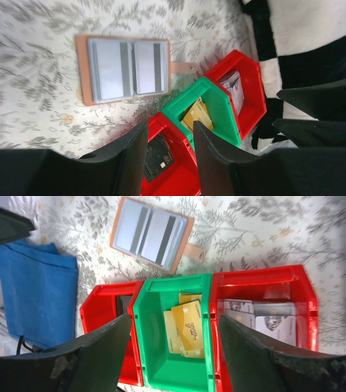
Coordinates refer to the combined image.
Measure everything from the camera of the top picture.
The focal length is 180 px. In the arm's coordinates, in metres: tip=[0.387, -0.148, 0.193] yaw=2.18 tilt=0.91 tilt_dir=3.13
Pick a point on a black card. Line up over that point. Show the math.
Black card: pixel (159, 157)
Spot straight below the gripper: (111, 96)
Gap right in the image ~ 0.085 m
Gap up in the image ~ -0.128 m
Image right, in the arm's axes = (cos(yaw), sin(yaw)) = (cos(2.18), sin(2.18)) = (-0.572, 0.820)
Image up, in the arm's axes = (-sin(yaw), cos(yaw)) = (-0.820, -0.572)
Move = gap right * image right + gap up * image up = 0.085 * (-0.572, 0.820) + (-0.128) * (-0.820, -0.572) = (0.056, 0.143) m
New position = tip + move = (0.387, -0.148) + (0.056, 0.143) = (0.443, -0.005) m
Distance to move = sqrt(0.056**2 + 0.143**2) = 0.154 m
Lined up already (within 0.02 m)? 0.154 >= 0.02, so no
